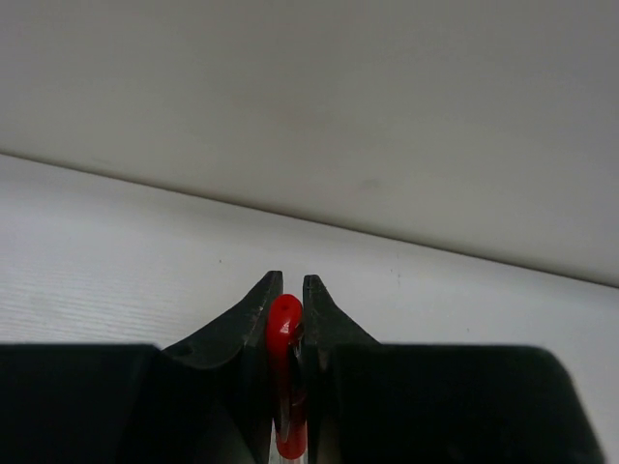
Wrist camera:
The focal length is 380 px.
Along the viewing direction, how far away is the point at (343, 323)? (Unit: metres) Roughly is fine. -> ~0.09 meters
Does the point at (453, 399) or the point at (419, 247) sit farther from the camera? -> the point at (419, 247)
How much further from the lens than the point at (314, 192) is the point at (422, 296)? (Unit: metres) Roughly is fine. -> ~0.06 meters
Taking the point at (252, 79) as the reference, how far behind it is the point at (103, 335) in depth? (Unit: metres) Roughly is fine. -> ~0.06 meters
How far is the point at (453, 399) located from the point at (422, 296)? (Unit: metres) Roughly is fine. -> ~0.40 meters
